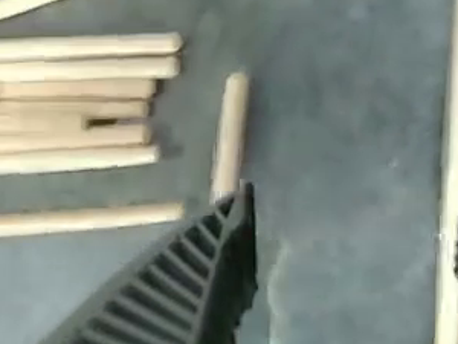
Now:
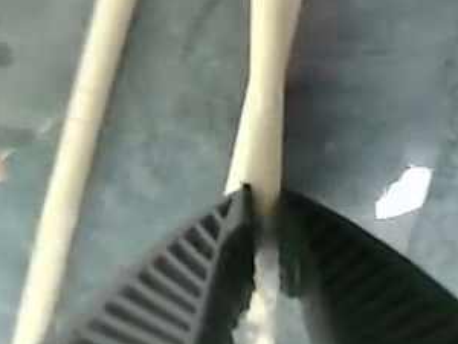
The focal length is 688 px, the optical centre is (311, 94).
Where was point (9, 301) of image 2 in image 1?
hidden
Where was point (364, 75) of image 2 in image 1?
[405, 112]
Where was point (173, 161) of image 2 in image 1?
[292, 198]
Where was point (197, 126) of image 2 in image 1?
[303, 170]
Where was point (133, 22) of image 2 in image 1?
[253, 109]
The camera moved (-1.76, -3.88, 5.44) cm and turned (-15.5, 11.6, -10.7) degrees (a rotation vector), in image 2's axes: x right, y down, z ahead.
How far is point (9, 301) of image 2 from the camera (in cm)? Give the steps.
In image 1: hidden, so can't triangulate
Depth by eye ≈ 13.7 cm
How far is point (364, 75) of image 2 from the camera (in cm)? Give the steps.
In image 1: (405, 112)
Lens distortion: small
Corrected for the turn = (405, 112) rotated by (15.5, -11.6, 10.7) degrees = (278, -72)
Disparity in y = -72 - 75 = -147 px
Pixels from centre = -72 - 94 = -166 px
Depth = (focal length × move down - pixels from centre × move ahead) / disparity = (688 × (-3.88) - (-166) × 5.44) / (-147) = (-2669.44 - (-903.04)) / (-147) = -1766.4 / (-147) = 12.0 cm
